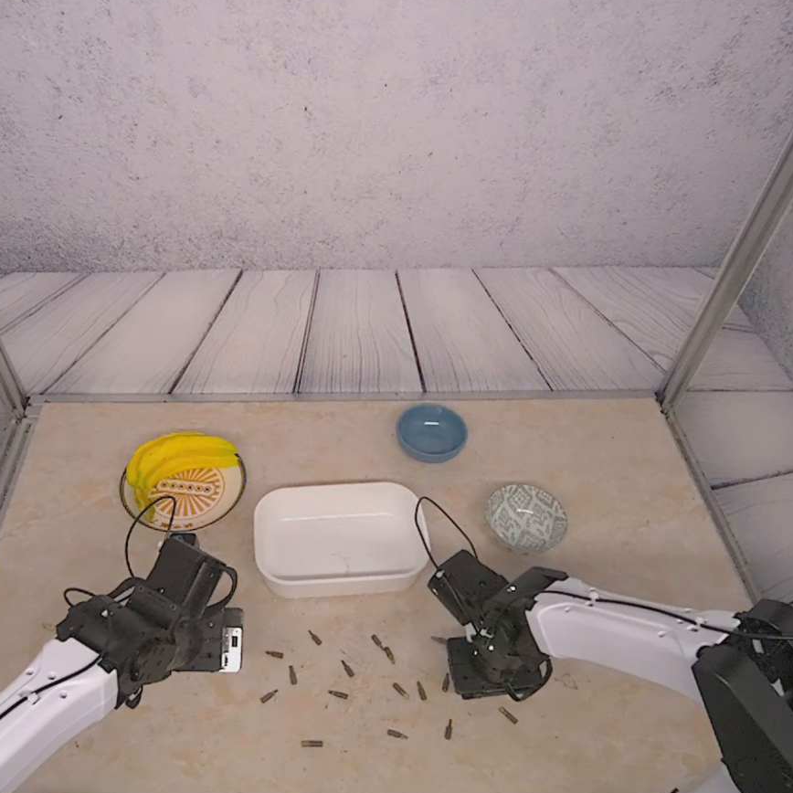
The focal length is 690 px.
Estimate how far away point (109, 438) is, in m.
1.19
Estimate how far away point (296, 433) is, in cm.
119.2
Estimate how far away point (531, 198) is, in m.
0.99
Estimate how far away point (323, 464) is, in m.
1.14
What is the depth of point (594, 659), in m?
0.59
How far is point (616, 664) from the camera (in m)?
0.57
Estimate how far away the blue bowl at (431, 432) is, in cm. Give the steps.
Actual size ≈ 11.7 cm
Edges: (396, 432), (466, 432)
Size in pixels = 466 − 396 = 70 px
Distance = focal length × actual size / size in pixels = 690 × 11.7 / 70 = 115.3 cm
